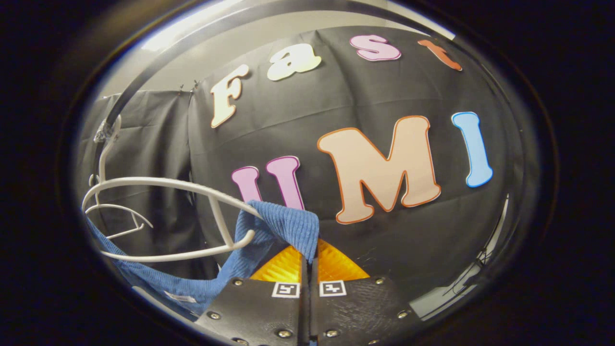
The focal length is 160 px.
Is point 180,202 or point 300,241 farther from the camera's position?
point 180,202

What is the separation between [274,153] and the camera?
497 millimetres

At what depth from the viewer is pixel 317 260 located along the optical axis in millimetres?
98

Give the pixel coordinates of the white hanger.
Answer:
(192, 221)

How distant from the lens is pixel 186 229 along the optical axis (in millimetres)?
527

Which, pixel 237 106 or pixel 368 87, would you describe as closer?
pixel 368 87

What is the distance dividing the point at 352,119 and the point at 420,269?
0.67m

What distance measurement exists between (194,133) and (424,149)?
1009 millimetres

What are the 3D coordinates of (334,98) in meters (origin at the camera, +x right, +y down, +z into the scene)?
(0.083, -0.287, 0.428)

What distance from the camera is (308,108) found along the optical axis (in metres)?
0.46

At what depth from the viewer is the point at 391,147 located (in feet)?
1.27

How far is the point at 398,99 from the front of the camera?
1.213 ft

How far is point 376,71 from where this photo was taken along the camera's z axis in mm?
379

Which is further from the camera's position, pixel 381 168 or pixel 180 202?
pixel 180 202

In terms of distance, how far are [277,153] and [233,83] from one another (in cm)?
50.1

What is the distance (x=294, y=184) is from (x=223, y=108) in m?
0.52

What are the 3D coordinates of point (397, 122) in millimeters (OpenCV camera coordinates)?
(263, -183, 376)

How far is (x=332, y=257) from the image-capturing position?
0.10 metres
